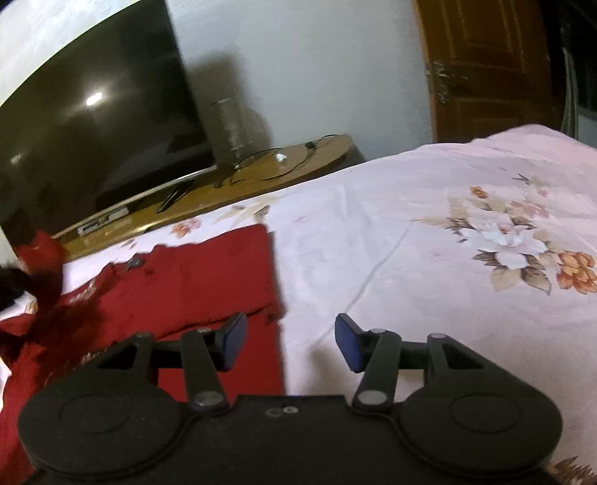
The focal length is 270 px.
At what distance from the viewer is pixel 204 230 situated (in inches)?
17.77

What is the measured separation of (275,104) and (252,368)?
107.4 cm

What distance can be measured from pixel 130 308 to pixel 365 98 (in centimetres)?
117.5

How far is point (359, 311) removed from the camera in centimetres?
24.0

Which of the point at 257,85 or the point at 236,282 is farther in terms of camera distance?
the point at 257,85

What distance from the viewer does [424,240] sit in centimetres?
29.8

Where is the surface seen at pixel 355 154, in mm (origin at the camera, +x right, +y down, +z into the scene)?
(283, -440, 1181)

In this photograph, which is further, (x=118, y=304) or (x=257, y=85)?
(x=257, y=85)

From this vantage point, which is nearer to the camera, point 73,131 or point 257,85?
point 73,131

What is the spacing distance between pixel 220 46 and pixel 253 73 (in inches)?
7.34

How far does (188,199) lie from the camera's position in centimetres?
86.7

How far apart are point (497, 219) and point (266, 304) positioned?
1.015ft

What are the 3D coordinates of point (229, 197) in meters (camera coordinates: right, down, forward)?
(-0.187, -0.161, 0.799)

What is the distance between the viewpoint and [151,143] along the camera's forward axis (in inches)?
31.05

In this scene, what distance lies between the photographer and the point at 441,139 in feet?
3.522

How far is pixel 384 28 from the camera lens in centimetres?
86.1

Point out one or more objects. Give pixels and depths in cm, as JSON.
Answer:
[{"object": "wooden door", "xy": [493, 67], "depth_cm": 82.9}, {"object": "large dark television", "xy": [97, 123], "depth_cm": 69.7}, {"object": "wooden TV stand", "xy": [284, 168], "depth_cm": 88.4}, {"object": "red garment", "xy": [194, 284], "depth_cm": 31.7}, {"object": "white floral sheet", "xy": [429, 239], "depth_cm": 29.6}]

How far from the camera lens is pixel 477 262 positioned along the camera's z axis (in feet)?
0.807
